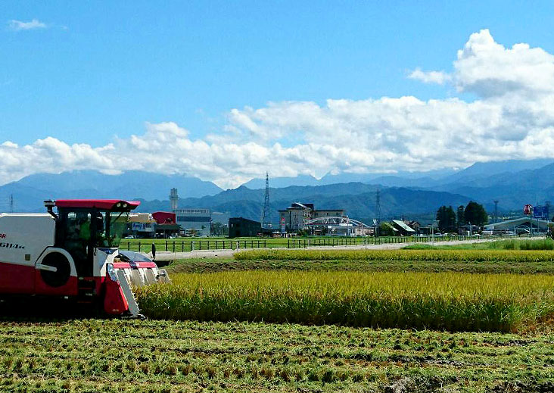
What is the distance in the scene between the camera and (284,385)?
9.61 m

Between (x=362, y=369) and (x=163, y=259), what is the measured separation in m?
32.5

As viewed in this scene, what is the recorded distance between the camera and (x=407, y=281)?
59.4 ft

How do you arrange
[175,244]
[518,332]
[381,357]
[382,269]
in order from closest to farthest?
[381,357] → [518,332] → [382,269] → [175,244]

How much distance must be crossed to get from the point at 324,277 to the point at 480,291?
16.1 ft

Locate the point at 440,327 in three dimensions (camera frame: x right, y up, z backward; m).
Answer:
(3.87, -3.11, -14.91)

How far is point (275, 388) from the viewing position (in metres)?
9.45

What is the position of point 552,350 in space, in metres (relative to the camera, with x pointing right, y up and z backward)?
(5.30, -2.95, -12.07)

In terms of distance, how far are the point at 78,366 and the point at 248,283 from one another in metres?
7.17

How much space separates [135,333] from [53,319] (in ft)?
10.6

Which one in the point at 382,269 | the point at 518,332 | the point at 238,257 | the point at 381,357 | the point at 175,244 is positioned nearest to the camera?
the point at 381,357

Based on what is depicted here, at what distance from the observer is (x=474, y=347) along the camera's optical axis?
40.3 feet

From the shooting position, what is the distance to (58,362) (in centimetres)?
1074

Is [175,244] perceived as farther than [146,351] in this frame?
Yes

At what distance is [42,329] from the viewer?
45.7ft

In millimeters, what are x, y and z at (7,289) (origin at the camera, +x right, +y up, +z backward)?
(-6865, -2369, -15977)

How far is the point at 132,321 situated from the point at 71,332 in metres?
1.77

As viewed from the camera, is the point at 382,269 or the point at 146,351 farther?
the point at 382,269

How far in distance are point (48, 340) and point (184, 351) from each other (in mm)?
2980

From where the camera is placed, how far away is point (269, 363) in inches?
424

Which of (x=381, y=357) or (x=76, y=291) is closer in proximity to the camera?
(x=381, y=357)

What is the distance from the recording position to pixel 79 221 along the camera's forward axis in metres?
15.9

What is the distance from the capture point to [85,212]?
15.9 metres
